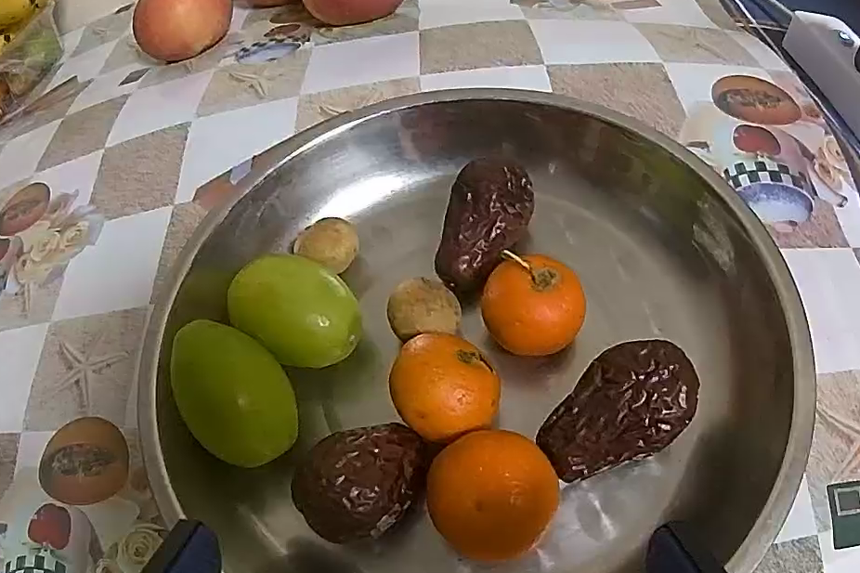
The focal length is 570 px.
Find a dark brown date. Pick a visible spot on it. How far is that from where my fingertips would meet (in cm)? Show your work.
Where the fingertips would meet: pixel (433, 528), depth ≈ 12.9 cm
Dark brown date: pixel (635, 397), depth ≈ 16.8 cm
Ahead = object depth - fingertip depth = 16.8 - 12.9 = 3.9 cm
Right of the fingertips ≈ 6.3 cm
Down from the fingertips ≈ -2.9 cm
Total distance = sqrt(ahead^2 + right^2 + down^2) = sqrt(3.9^2 + 6.3^2 + (-2.9)^2) = 8.0 cm
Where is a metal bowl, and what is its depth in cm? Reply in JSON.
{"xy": [671, 253], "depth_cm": 21.6}
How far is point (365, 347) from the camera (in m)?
0.22
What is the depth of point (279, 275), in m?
0.20
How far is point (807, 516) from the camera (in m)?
0.17
